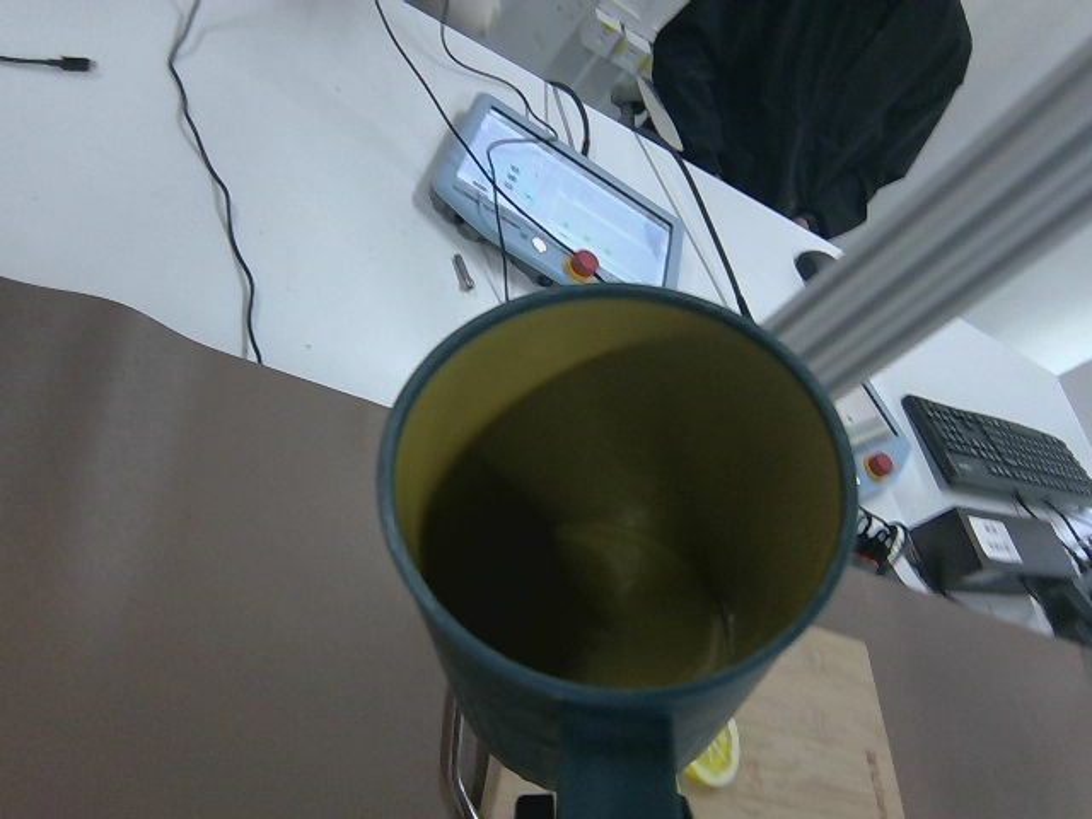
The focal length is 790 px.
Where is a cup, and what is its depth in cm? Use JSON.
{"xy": [620, 495], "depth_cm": 18.4}
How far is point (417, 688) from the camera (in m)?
0.43
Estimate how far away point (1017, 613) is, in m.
1.00
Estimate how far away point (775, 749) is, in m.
0.52
